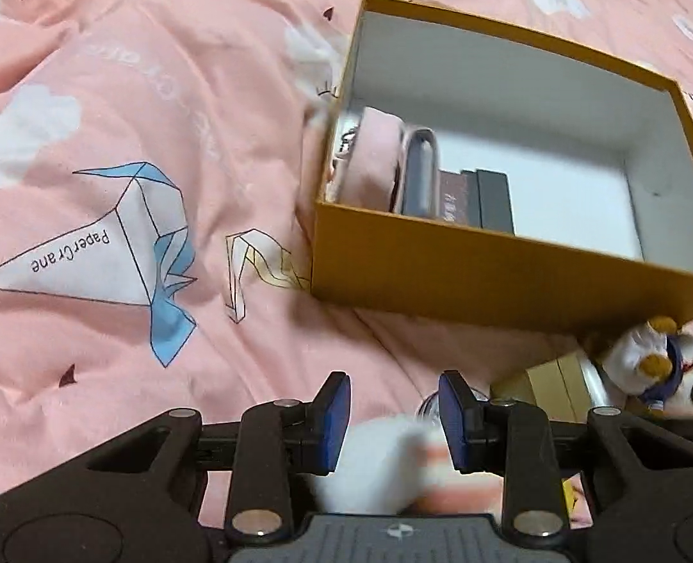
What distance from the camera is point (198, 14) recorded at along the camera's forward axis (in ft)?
1.055

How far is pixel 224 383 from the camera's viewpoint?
0.243 meters

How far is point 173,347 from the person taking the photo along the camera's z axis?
245 mm

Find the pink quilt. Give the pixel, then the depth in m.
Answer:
(77, 98), 0.228 m

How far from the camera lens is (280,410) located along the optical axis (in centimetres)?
10.7

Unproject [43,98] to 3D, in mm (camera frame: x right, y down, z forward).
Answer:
(-179, -103, 223)

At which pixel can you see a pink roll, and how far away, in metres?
(375, 156), 0.251 metres

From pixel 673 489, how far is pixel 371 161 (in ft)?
0.721

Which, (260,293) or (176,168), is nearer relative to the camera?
(176,168)

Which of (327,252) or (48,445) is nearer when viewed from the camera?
(48,445)

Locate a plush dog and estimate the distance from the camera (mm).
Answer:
(669,367), 257 mm

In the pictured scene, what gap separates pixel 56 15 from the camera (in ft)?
1.168

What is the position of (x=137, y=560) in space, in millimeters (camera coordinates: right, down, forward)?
(-28, 36, 50)

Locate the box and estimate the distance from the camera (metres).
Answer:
(499, 278), 0.279 metres

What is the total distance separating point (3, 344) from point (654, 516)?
223 mm

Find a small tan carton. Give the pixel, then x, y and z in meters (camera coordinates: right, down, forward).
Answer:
[551,387], at (0.131, 0.070, 0.286)

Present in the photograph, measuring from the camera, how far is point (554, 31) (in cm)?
59.2

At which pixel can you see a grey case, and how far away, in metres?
(419, 175), 0.274 metres

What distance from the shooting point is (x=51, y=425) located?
6.49 inches

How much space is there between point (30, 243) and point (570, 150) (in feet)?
1.499

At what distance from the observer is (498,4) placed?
544 millimetres

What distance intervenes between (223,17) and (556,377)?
14.32 inches

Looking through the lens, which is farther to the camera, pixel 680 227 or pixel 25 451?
pixel 680 227
